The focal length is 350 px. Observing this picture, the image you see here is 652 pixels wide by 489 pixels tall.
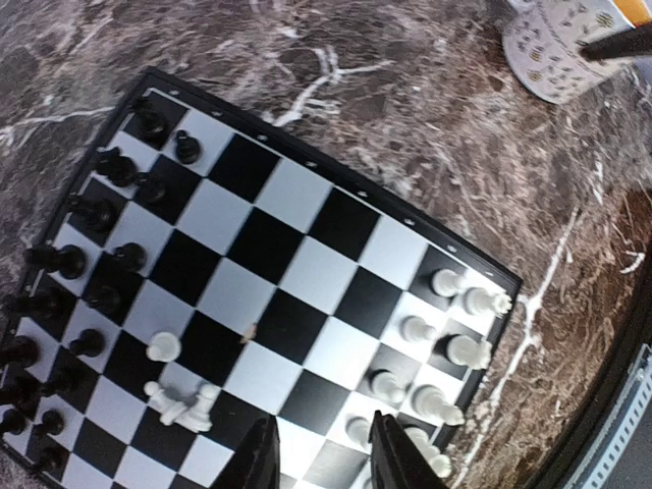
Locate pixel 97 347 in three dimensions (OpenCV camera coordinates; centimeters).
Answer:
(-11.9, 5.5, 15.8)

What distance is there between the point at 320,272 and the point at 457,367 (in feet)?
0.337

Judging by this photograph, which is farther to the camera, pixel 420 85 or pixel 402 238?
pixel 420 85

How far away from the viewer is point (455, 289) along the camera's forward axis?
0.191 metres

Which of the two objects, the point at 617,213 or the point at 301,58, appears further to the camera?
the point at 617,213

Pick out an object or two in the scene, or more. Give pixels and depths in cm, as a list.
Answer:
- pawn [163, 348]: 16.3 cm

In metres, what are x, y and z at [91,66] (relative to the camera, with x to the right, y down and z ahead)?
(-0.164, -0.130, 0.193)

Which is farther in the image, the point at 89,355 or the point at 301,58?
the point at 301,58

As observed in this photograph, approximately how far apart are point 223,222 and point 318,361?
0.089m

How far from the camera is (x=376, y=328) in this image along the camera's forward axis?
0.614 ft

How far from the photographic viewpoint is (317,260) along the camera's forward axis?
186 mm

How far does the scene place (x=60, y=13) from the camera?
0.631 feet

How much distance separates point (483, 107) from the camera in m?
0.235

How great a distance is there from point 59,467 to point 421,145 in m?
0.322

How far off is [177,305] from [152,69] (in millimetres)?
146

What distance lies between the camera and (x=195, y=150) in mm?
178

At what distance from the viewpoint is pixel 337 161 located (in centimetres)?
19.6

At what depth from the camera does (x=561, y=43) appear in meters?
0.182
